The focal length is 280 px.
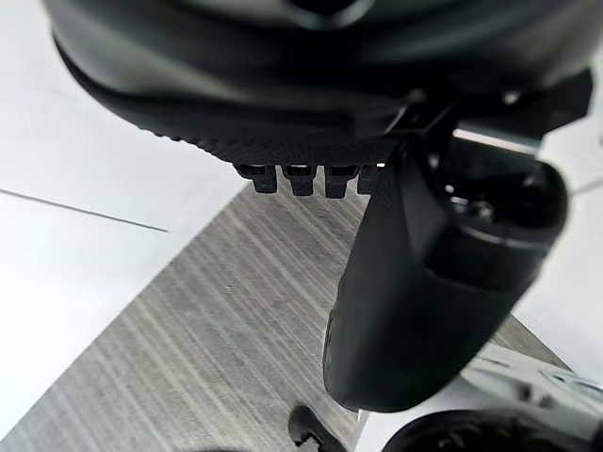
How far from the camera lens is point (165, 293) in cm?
68.6

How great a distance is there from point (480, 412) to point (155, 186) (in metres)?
0.510

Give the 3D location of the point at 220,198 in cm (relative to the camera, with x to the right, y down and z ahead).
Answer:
(-21.4, -9.3, 63.9)

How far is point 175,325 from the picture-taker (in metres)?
0.674

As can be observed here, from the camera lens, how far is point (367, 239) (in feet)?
0.217

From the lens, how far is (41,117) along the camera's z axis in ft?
0.904

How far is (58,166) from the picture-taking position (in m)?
0.327

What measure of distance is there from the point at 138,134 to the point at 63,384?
733mm

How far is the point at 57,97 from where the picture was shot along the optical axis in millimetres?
272

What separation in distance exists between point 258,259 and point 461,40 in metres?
0.642

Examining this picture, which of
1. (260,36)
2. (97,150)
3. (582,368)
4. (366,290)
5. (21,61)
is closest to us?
(260,36)

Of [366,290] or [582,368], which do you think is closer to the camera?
[366,290]

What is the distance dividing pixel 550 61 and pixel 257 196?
66.1 centimetres

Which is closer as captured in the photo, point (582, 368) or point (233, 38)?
point (233, 38)

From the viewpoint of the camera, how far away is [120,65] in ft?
0.158

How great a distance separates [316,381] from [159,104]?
2.137 feet

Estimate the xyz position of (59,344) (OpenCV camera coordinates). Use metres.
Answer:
(-0.588, 0.243, 0.641)

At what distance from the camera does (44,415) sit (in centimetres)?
70.4

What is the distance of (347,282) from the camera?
0.075 meters

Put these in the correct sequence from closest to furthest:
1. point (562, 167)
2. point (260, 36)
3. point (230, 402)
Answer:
point (260, 36)
point (562, 167)
point (230, 402)

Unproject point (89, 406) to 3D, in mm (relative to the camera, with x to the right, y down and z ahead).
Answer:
(-559, 414, 687)

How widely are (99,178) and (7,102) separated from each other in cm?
14.2

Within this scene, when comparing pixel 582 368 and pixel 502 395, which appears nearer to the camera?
pixel 502 395
